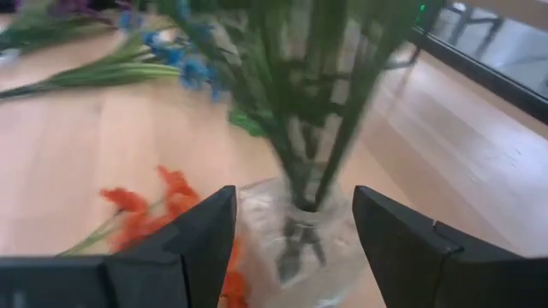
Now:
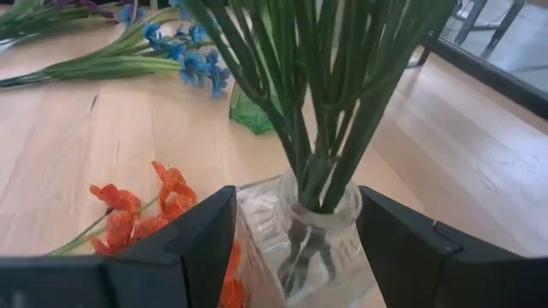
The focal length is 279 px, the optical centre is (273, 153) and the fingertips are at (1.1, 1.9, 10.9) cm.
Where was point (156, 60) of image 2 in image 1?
[156, 66]
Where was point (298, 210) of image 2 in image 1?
[290, 208]
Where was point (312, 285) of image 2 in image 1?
[304, 273]
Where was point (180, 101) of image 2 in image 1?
[180, 105]
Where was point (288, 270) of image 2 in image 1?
[282, 261]
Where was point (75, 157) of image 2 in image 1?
[84, 162]
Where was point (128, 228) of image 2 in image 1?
[137, 228]
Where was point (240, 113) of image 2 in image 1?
[237, 116]
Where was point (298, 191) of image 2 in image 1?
[289, 194]
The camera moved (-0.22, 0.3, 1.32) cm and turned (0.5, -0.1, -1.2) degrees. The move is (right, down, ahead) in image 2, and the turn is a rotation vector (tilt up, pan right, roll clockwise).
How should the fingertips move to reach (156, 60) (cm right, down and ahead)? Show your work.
In image 1: (156, 66)
Lens distortion: small
With the camera's turn undone = (156, 66) rotated by (-0.5, 0.1, 1.2) degrees = (159, 66)
Disparity in y = 66 − 60 = 6 px, too small to triangulate
Depth by eye ≈ 30.0 cm
Right of the camera ≈ -12.8 cm
Down from the camera ≈ -10.1 cm
Offset = (right, down, depth) − fingertips = (-12.8, -10.1, 30.0) − (1.1, 1.9, 10.9) = (-13.9, -12.0, 19.1) cm
Would closing now pinch that exact spot? no
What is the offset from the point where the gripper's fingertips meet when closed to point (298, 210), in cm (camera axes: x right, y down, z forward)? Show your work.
In image 1: (290, 208)
Lens distortion: small
With the camera's turn undone = (290, 208) rotated by (-0.5, 0.1, 1.2) degrees = (289, 211)
Disparity in x = 289 − 298 = -9 px, too small to triangulate
Depth by eye ≈ 9.8 cm
Right of the camera = (x − centre x) × depth / focal length = (298 − 273) × 9.8 / 279 = 0.9 cm
Down from the camera = (y − centre y) × depth / focal length = (210 − 153) × 9.8 / 279 = 2.0 cm
Offset = (right, down, depth) − fingertips = (0.9, 2.0, 9.8) − (1.1, 1.9, 10.9) = (-0.2, 0.1, -1.1) cm
Would closing now pinch that exact spot? yes
